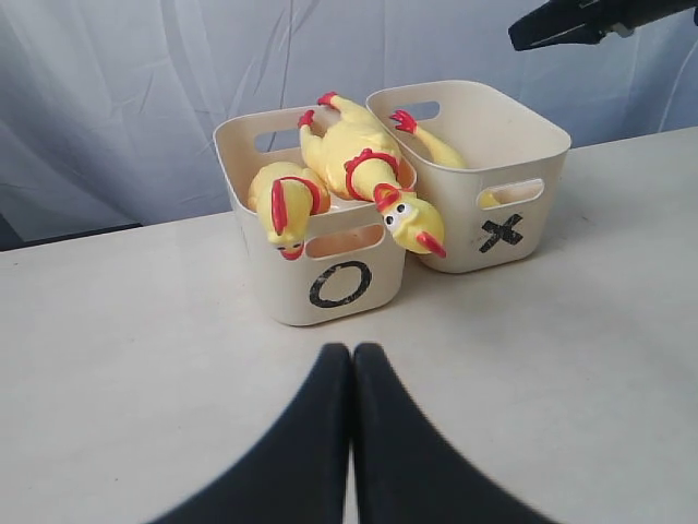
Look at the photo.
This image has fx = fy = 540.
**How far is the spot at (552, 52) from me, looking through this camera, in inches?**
approx. 35.6 inches

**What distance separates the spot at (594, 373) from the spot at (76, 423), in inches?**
approx. 18.6 inches

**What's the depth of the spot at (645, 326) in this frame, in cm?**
approx. 55.8 centimeters

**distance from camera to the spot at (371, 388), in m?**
approx. 0.094 meters

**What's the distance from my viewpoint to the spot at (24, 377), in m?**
approx. 0.518 meters

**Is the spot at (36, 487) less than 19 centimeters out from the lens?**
nope

